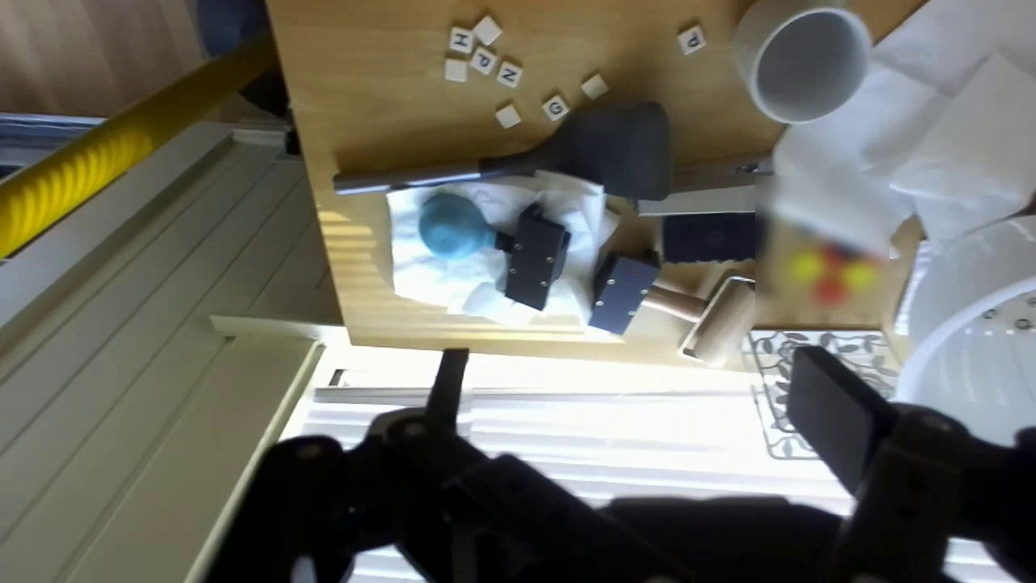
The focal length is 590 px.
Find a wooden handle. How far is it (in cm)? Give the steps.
Location: (685, 306)
Endpoints: (648, 293), (702, 312)
Span in the image = sqrt((702 - 648)**2 + (312 - 293)**2) = 57 px
Physical span ~ 6.5 cm
Distance from the camera = focal length * physical span / span in the image = 590 * 6.5 / 57 = 67.3 cm
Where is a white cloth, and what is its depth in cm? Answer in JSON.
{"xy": [455, 284], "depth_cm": 66.0}
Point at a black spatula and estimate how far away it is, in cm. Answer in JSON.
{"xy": [609, 148], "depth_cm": 54.7}
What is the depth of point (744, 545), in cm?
8.7
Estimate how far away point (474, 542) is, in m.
0.096
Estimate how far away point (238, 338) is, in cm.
84.6
